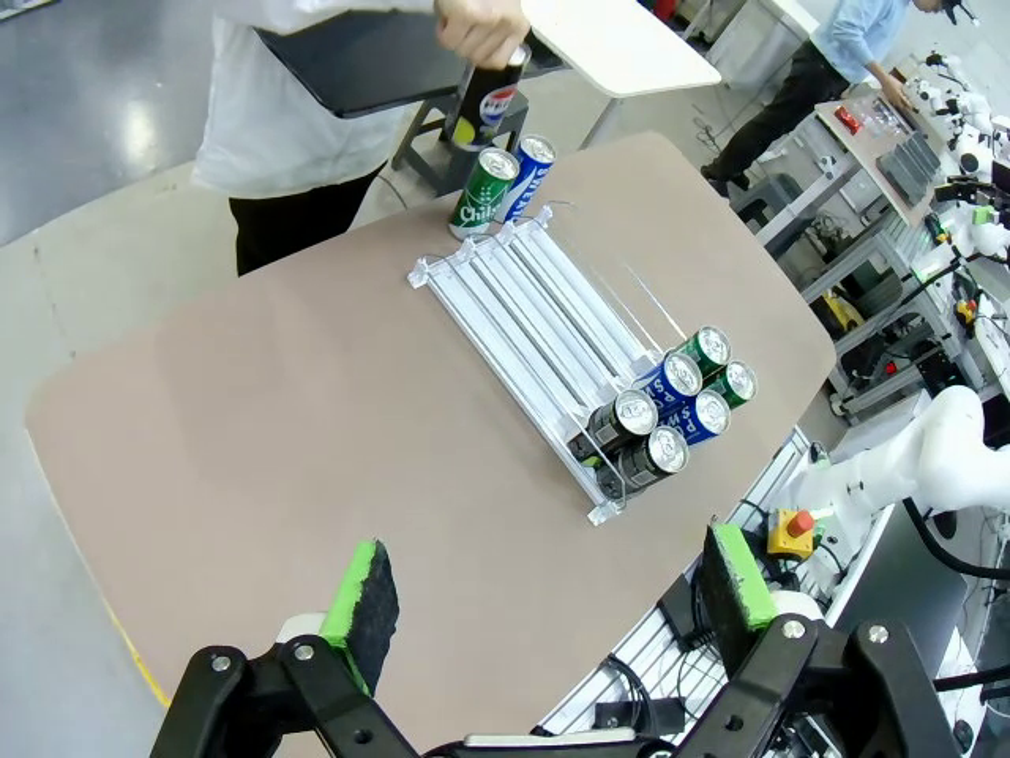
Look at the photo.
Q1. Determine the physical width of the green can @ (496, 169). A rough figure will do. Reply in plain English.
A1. Width-wise, the green can @ (496, 169) comes in at 2 in.

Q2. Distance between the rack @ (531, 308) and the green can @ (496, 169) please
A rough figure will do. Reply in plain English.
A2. The Euclidean distance from the rack @ (531, 308) to the green can @ (496, 169) measures 7 in.

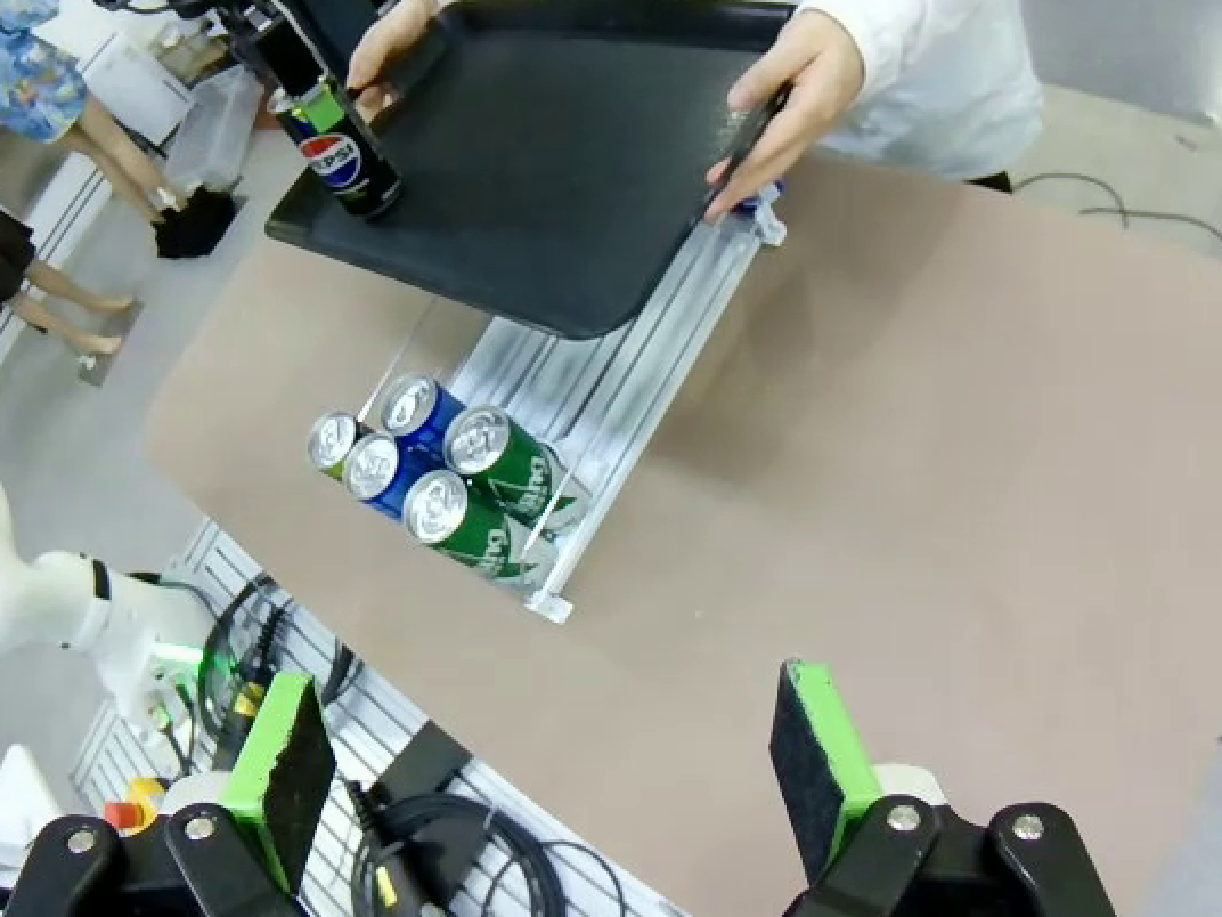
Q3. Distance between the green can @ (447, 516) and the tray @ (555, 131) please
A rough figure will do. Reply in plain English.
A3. The Euclidean distance from the green can @ (447, 516) to the tray @ (555, 131) measures 11 in.

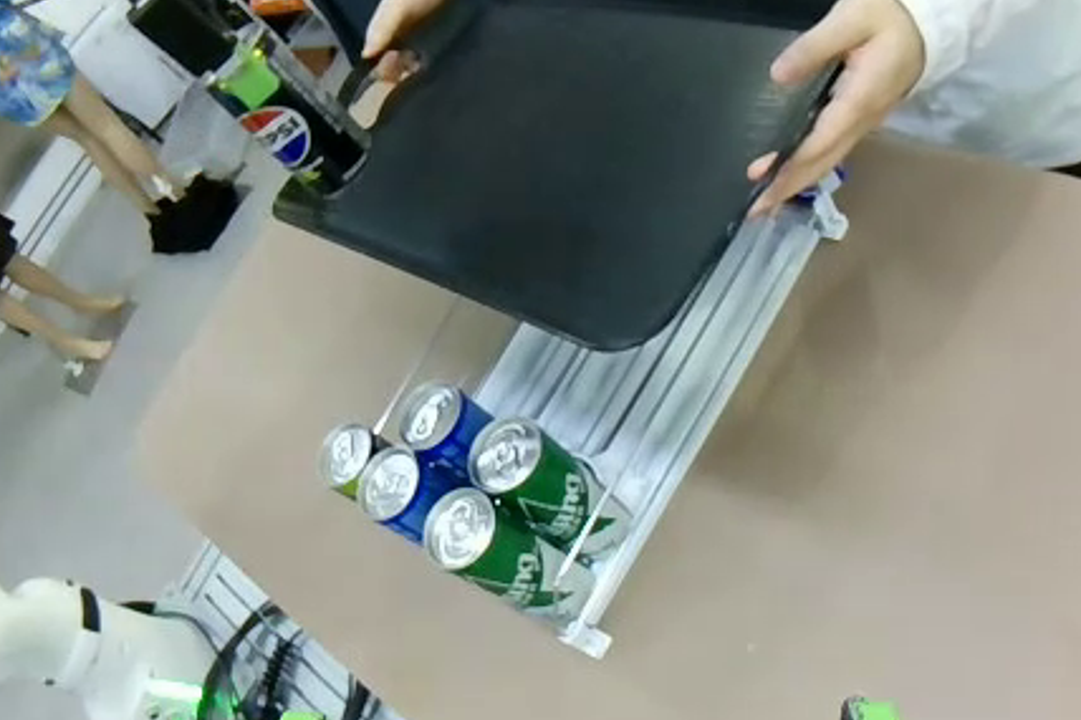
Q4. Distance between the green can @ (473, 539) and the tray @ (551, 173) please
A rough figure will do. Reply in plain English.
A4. The Euclidean distance from the green can @ (473, 539) to the tray @ (551, 173) measures 9 in.

